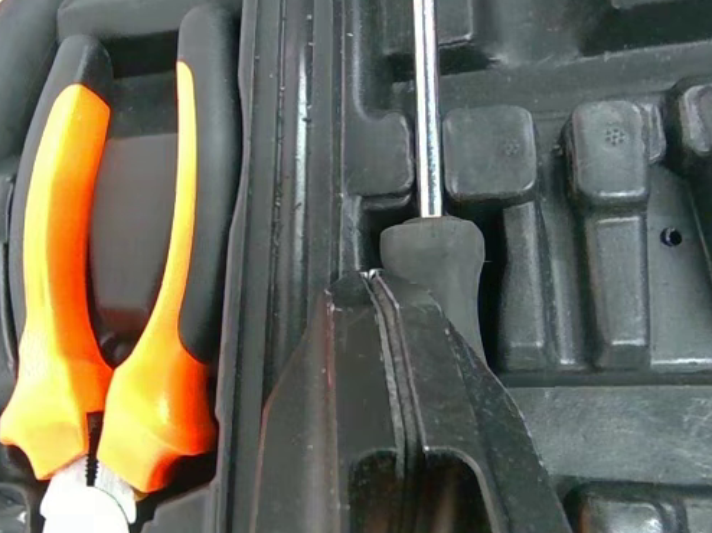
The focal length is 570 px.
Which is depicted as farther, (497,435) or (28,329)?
(28,329)

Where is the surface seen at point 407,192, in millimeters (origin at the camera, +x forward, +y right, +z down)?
(109, 10, -14)

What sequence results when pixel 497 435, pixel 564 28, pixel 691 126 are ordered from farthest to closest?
1. pixel 564 28
2. pixel 691 126
3. pixel 497 435

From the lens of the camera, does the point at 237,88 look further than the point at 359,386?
Yes

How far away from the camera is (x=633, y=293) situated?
9.9 centimetres

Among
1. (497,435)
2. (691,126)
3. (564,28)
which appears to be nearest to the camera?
(497,435)

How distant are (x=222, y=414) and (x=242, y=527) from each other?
0.019m

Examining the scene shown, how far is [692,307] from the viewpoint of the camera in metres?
0.100

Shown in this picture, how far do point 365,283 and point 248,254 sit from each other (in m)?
0.024

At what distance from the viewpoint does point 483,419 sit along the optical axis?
2.53 inches

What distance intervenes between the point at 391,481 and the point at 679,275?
7.0cm

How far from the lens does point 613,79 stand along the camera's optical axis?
122mm

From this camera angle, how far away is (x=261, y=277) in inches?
4.06

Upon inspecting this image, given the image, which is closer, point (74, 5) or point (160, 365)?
point (160, 365)

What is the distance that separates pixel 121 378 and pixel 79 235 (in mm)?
37

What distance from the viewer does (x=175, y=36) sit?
0.434 ft

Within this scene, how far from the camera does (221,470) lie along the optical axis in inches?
3.71

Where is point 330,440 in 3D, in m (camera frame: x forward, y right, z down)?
(0.060, -0.003, 0.018)

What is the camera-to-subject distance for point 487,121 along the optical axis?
0.353 ft

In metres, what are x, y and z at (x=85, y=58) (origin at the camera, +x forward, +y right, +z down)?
(0.131, -0.064, -0.050)

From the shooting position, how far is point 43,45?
0.136m

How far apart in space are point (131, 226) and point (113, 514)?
58 millimetres
